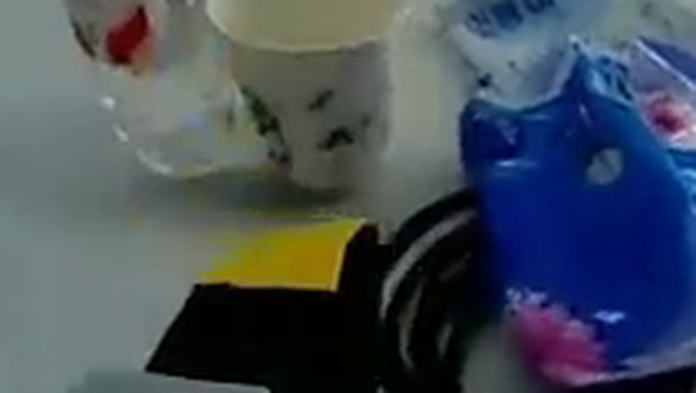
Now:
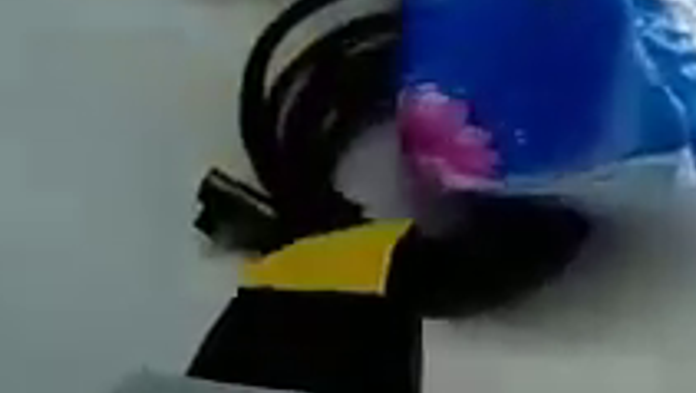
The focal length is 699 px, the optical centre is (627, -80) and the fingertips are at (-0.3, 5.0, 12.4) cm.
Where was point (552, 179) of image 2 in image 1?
[656, 358]
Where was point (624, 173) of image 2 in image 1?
out of view
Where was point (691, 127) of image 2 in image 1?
out of view
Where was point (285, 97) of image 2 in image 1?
[400, 328]
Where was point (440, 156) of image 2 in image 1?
[557, 360]
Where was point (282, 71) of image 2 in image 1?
[389, 304]
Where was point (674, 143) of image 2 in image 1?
out of view
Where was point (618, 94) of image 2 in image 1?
[693, 269]
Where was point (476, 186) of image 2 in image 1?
[594, 379]
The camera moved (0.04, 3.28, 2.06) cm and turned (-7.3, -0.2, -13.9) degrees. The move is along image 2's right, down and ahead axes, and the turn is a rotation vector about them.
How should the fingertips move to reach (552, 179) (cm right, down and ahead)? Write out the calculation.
In image 1: (656, 358)
Lens distortion: too large to triangulate
Depth by eye ≈ 14.8 cm
Right of the camera ≈ -1.7 cm
Down from the camera ≈ 5.8 cm
From the fingertips = (right, down, depth) - fingertips = (-1.7, 5.8, 14.8) - (-0.3, 5.0, 12.4) = (-1.4, 0.8, 2.4) cm
Between the fingers? no
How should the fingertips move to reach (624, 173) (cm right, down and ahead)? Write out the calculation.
In image 1: out of view, so can't triangulate
Depth by eye ≈ 14.5 cm
Right of the camera ≈ -0.1 cm
Down from the camera ≈ 5.5 cm
From the fingertips = (right, down, depth) - fingertips = (-0.1, 5.5, 14.5) - (-0.3, 5.0, 12.4) = (0.2, 0.5, 2.1) cm
Between the fingers? no
